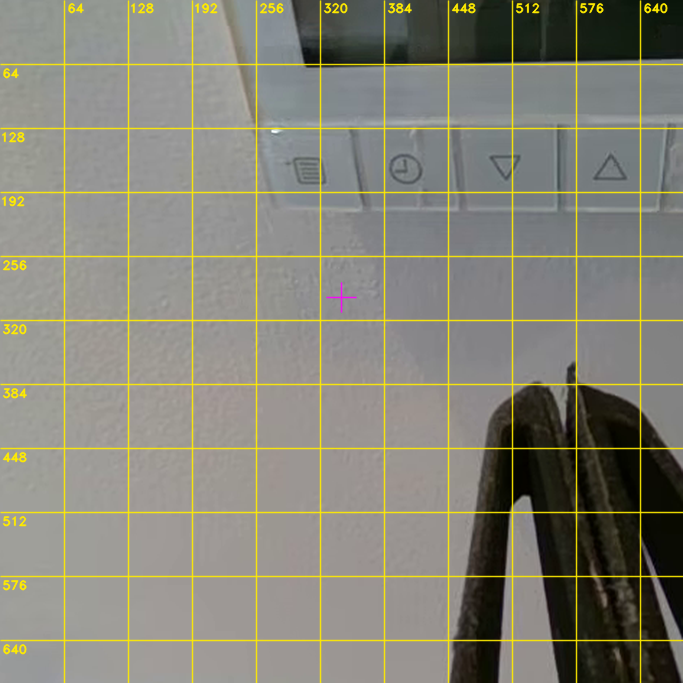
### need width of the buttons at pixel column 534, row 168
1.5 centimetres

